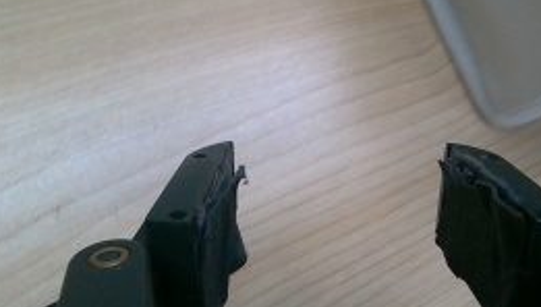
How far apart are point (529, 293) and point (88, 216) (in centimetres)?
12.3

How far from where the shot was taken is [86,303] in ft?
0.202

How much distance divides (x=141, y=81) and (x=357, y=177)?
8.5cm

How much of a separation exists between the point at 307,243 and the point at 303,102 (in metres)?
0.053

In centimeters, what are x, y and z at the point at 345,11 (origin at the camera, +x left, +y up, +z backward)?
(-3.1, 5.9, -18.7)

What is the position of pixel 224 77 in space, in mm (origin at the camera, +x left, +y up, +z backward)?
(16, 27, -166)

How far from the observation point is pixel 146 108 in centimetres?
15.6

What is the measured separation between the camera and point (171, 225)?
7.4cm

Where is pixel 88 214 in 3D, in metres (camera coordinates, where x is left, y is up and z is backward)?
(0.057, -0.019, -0.143)

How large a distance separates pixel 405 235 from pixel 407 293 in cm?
2.2

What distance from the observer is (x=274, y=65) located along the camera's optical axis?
0.172 meters

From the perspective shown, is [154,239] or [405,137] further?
[405,137]

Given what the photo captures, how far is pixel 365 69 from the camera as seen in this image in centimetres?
18.2

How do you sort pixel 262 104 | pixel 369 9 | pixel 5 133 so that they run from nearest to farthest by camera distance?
pixel 5 133 < pixel 262 104 < pixel 369 9

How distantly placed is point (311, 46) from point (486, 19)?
0.071 metres

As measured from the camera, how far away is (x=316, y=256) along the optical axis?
158 millimetres

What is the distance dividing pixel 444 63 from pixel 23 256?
6.90 inches

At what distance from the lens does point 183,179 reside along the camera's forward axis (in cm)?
9.0

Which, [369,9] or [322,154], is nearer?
[322,154]

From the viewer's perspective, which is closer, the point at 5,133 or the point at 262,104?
the point at 5,133

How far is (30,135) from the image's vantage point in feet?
0.474

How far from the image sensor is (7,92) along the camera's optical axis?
0.146 metres

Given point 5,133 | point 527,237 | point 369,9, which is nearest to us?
point 527,237
